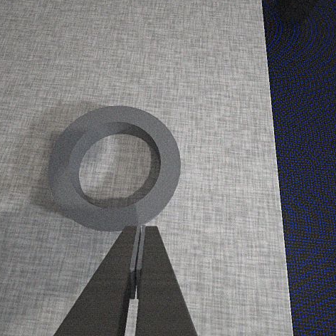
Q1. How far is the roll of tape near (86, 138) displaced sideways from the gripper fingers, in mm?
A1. 54 mm to the left

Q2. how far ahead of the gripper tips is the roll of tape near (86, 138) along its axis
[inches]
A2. 3.2 in

